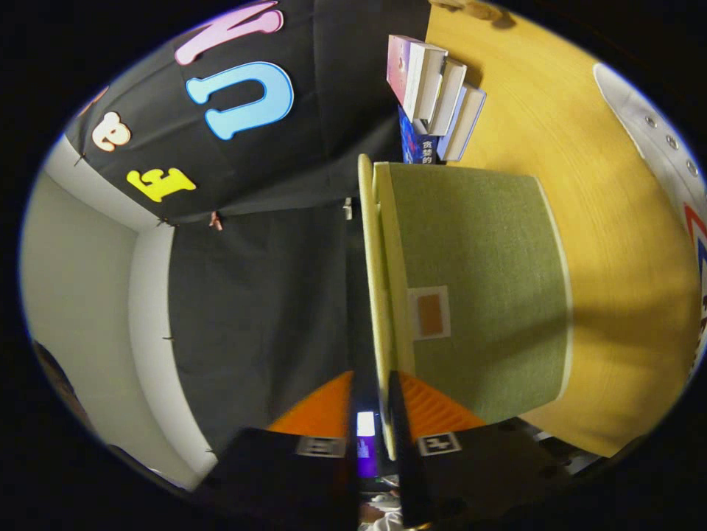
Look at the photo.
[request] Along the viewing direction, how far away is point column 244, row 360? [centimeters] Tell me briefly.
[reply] Somewhere near 95.7cm.
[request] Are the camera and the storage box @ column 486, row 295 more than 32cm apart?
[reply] nope
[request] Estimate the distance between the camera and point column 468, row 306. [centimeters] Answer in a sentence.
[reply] I'd say 16.0cm.
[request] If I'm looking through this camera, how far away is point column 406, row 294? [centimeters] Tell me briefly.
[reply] Looks like 16.1cm.
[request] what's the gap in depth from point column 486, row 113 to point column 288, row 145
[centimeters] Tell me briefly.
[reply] 52.4cm farther.
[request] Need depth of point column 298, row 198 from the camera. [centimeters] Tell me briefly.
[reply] Looks like 107.8cm.
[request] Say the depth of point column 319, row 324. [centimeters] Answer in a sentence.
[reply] The depth is 96.6cm.
